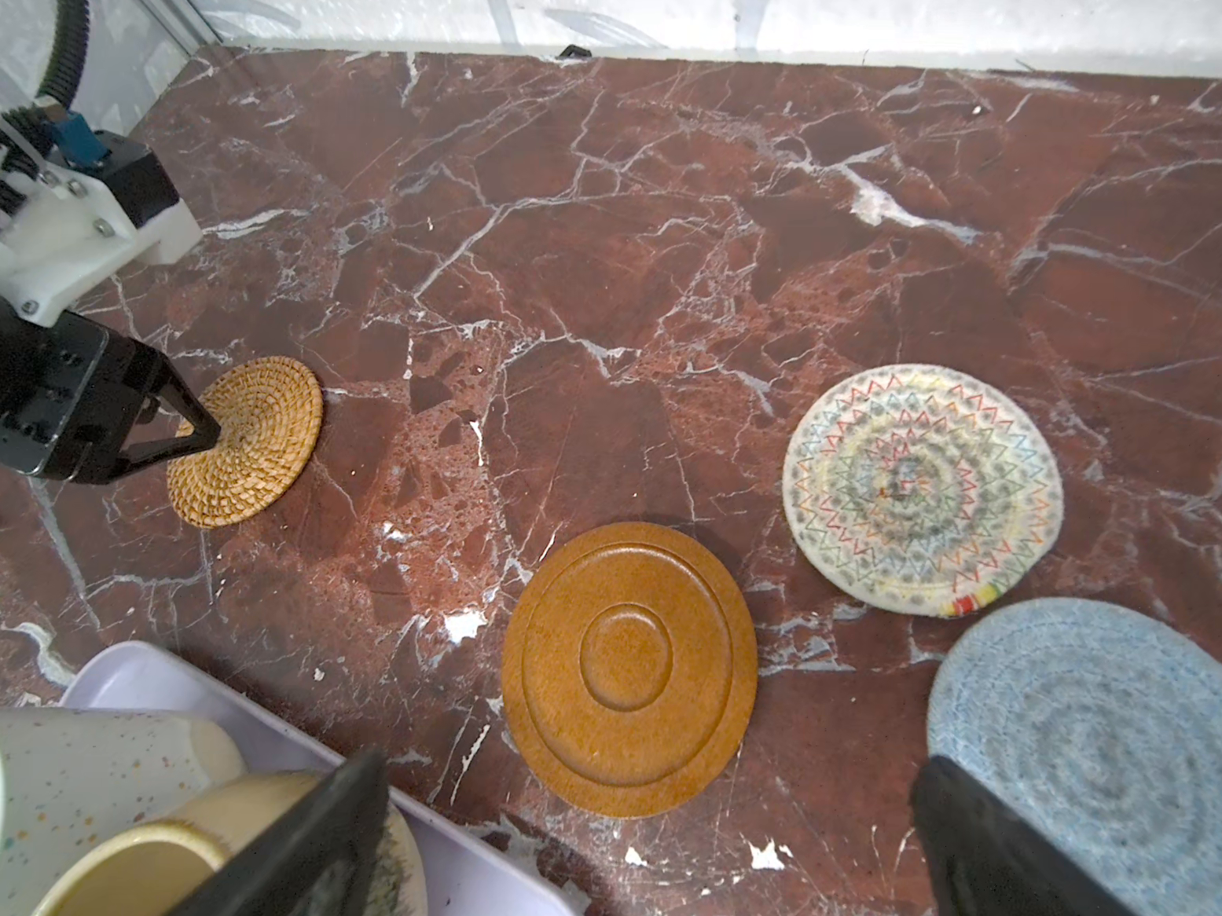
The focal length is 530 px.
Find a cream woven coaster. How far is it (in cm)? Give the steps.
Pixel: (924, 490)
Edge pixels: (830, 580), (1008, 398)
Apparent size = sqrt((1008 - 830)^2 + (580 - 398)^2) = 255 px
Physical size ≈ 10.8 cm
Depth = focal length * physical size / apparent size = 530 * 10.8 / 255 = 22.4 cm
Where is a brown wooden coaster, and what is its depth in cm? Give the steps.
Pixel: (629, 669)
Edge pixels: (502, 670), (756, 670)
Apparent size = 756 - 502 = 254 px
Physical size ≈ 10.8 cm
Depth = focal length * physical size / apparent size = 530 * 10.8 / 254 = 22.5 cm
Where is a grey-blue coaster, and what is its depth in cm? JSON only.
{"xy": [1116, 767], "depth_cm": 17.8}
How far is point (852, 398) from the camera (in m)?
0.243
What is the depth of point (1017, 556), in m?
0.207
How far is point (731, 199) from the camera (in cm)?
31.1
